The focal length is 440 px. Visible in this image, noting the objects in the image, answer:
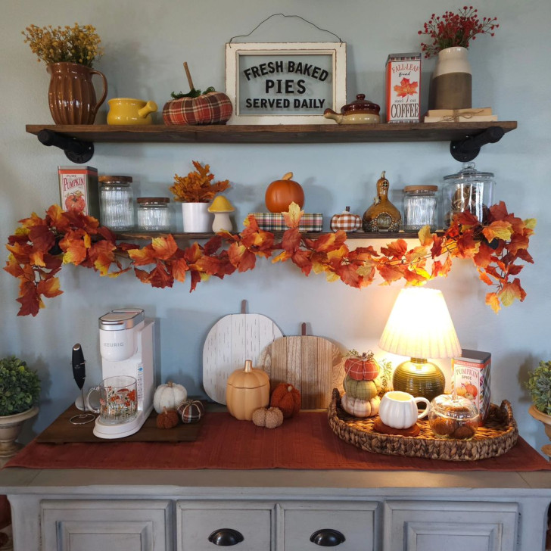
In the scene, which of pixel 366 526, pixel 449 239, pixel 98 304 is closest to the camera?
pixel 366 526

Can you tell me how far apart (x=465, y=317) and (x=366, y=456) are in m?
0.67

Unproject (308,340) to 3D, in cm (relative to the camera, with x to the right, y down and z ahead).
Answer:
(12, 24, 162)

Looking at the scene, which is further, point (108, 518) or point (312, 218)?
point (312, 218)

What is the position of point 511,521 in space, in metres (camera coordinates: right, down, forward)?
(0.62, 0.64, 1.16)

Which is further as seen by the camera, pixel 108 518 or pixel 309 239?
pixel 309 239

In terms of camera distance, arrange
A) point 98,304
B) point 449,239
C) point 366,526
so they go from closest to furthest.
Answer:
point 366,526
point 449,239
point 98,304

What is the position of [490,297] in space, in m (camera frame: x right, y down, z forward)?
(0.71, 0.07, 1.47)

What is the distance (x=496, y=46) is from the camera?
5.00ft

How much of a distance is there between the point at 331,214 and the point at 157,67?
794 millimetres

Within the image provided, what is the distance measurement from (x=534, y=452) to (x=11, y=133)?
1.99 metres

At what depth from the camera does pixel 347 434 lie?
4.37ft

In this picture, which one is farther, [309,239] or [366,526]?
[309,239]

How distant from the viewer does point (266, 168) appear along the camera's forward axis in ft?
5.22

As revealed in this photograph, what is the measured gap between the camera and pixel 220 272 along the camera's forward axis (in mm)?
1438

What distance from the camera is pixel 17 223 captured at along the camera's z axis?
1.61 meters

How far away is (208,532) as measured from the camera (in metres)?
1.18

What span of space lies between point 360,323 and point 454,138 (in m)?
0.72

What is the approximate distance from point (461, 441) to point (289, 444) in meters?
0.49

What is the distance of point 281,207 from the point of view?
1447 mm

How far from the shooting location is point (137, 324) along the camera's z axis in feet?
4.75

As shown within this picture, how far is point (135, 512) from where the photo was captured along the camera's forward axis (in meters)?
1.17

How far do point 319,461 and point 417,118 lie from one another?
1085mm
